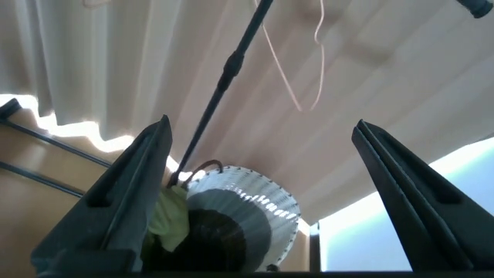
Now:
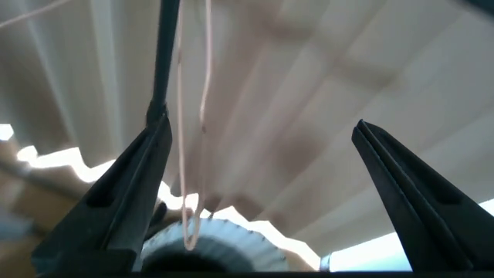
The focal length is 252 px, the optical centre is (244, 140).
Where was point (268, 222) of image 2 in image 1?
hidden
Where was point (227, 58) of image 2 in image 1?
[259, 33]
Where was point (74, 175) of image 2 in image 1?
[90, 144]
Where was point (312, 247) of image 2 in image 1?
[304, 217]
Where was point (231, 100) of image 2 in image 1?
[255, 71]
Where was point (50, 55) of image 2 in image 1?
[106, 23]
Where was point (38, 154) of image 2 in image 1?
[58, 124]
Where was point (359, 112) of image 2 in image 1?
[355, 83]
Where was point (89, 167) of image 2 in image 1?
[104, 140]
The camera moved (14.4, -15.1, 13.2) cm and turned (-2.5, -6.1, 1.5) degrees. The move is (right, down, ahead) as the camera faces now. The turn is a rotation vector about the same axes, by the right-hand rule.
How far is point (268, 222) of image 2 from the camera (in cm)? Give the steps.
Match in image 1: hidden, so can't triangulate
Depth by eye ≈ 113.0 cm
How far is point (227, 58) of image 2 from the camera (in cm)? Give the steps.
Match in image 1: (259, 33)
Lens distortion: small
Corrected for the turn = (259, 33) rotated by (2.5, 6.1, -1.5) degrees = (284, 18)
Parallax in x = 284 − 227 = 57 px
Pixels from centre = 284 − 244 = 40 px
Depth = (focal length × move right − pixels from centre × move ahead) ÷ parallax = (252 × 14.4 − 40 × 13.2) ÷ 57 = (3628.8 − 528) ÷ 57 = 3100.8 ÷ 57 = 54.4 cm
